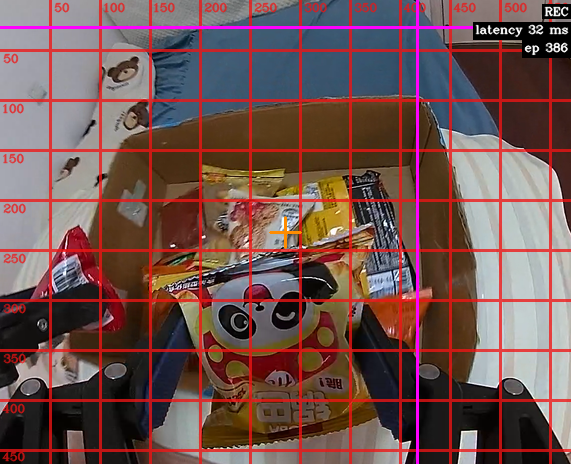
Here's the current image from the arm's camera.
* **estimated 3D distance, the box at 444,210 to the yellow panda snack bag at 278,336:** 20 cm
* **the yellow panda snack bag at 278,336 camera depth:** 10 cm
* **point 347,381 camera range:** 10 cm
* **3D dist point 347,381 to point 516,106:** 171 cm
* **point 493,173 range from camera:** 32 cm
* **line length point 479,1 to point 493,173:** 169 cm
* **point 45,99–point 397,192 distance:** 137 cm
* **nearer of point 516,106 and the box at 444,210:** The box at 444,210
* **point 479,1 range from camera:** 112 cm
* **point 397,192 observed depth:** 32 cm
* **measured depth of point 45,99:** 92 cm
